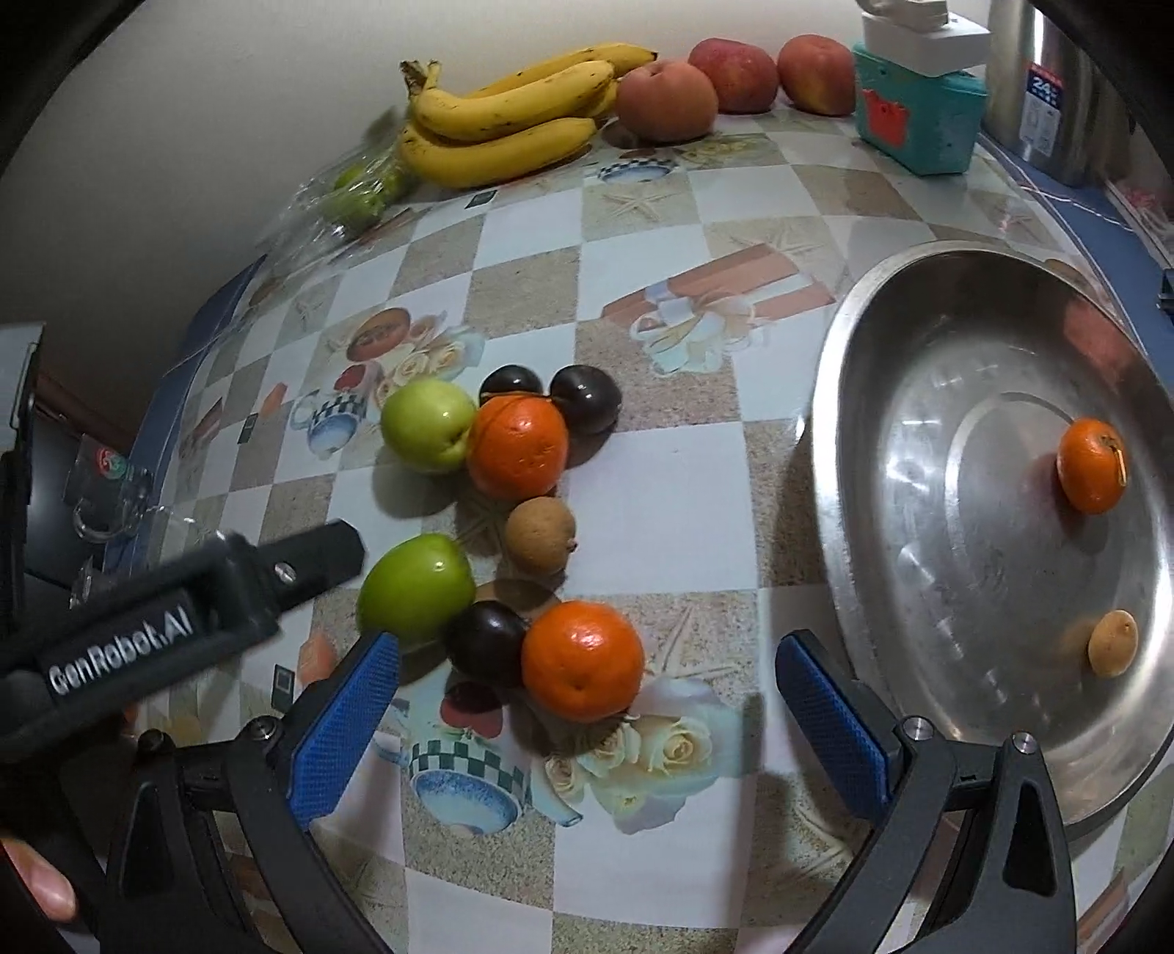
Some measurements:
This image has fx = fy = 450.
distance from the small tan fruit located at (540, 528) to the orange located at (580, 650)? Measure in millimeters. ~43mm.
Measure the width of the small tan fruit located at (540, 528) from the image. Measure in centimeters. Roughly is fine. ~2cm.
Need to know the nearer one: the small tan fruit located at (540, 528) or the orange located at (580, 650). The orange.
